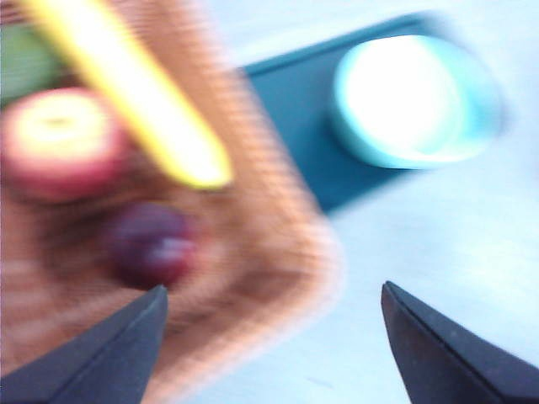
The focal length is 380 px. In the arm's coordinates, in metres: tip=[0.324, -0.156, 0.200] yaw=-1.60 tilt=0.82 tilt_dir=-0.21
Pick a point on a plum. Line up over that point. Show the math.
Plum: at (152, 244)
Where the gripper would land: (241, 335)
Offset right in the picture ~ -0.054 m
Offset up in the picture ~ 0.047 m
Picture right, in the arm's axes = (cos(yaw), sin(yaw)) = (cos(-1.60), sin(-1.60)) = (-0.029, -1.000)
Picture up, in the arm's axes = (-sin(yaw), cos(yaw)) = (1.000, -0.029)
Move = offset right * picture right + offset up * picture up = -0.054 * (-0.029, -1.000) + 0.047 * (1.000, -0.029) = (0.049, 0.053) m
New position = tip + move = (0.324, -0.156) + (0.049, 0.053) = (0.373, -0.103) m
Length of the move = sqrt(0.049**2 + 0.053**2) = 0.072 m
Lined up before the move (within 0.02 m)? 0.072 >= 0.02, so no
